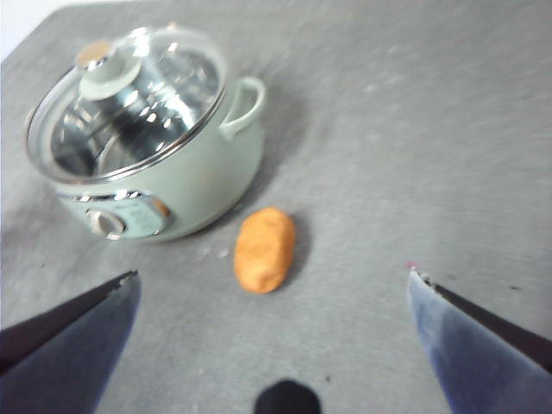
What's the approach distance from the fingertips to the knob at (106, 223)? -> About 25.3 centimeters.
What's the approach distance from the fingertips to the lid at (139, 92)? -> About 38.9 centimeters.
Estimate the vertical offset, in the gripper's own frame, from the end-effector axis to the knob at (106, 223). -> It's 9.0 centimeters down in the gripper's frame.
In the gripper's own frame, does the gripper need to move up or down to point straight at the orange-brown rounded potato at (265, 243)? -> Move down.
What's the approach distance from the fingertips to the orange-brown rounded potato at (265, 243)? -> About 22.3 centimeters.
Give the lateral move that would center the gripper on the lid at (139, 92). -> Estimate: 17.8 centimeters to the left.
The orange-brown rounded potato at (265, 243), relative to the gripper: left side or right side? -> Should be left.
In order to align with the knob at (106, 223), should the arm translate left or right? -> Left, no doubt.
